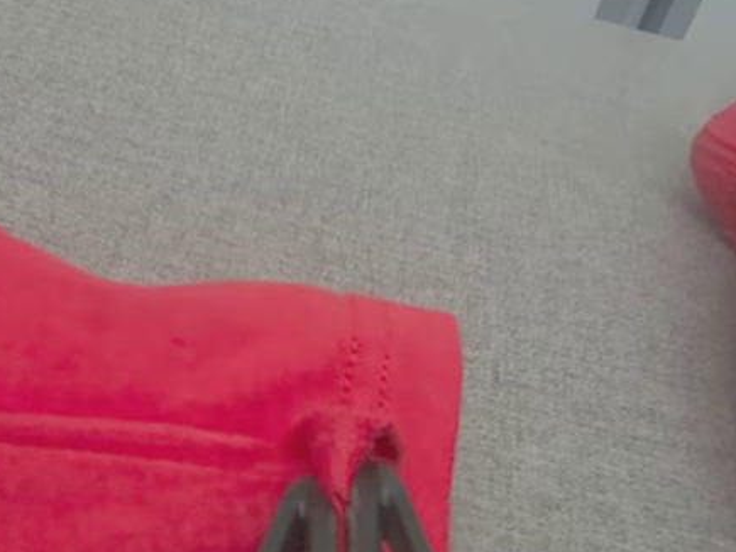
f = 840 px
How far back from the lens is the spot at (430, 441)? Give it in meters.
0.122 meters.
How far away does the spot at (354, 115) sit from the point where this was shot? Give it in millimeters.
212 millimeters.
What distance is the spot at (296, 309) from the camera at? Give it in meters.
0.123 meters.
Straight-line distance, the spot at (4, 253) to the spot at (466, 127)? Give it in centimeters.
13.0 centimeters.
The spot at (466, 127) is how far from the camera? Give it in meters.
0.220 meters.
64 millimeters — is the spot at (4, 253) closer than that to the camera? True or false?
False.
